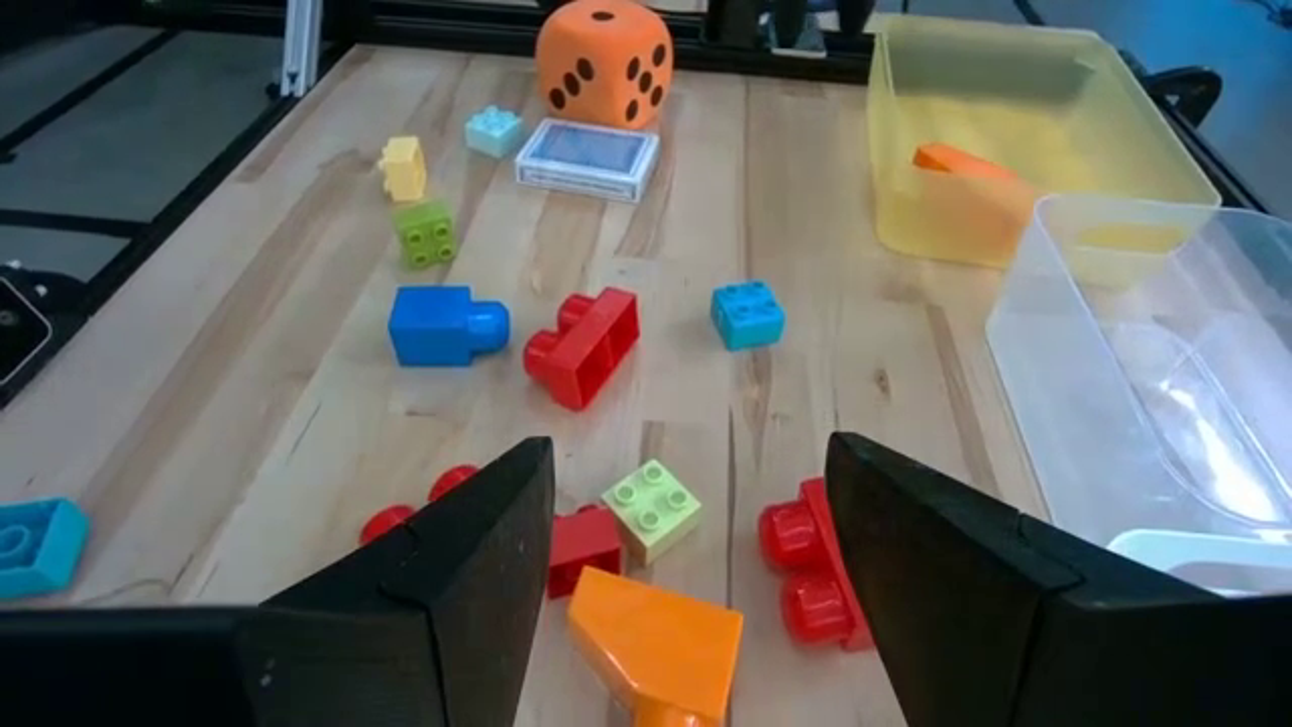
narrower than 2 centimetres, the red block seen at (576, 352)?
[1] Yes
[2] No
[2] No
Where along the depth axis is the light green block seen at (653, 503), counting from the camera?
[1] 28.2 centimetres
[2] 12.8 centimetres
[1] 28.2 centimetres
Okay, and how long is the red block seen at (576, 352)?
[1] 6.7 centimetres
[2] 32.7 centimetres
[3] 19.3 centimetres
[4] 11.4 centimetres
[1] 6.7 centimetres
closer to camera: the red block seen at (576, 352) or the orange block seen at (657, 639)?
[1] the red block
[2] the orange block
[2] the orange block
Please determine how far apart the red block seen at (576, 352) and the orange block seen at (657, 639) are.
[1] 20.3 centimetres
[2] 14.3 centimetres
[2] 14.3 centimetres
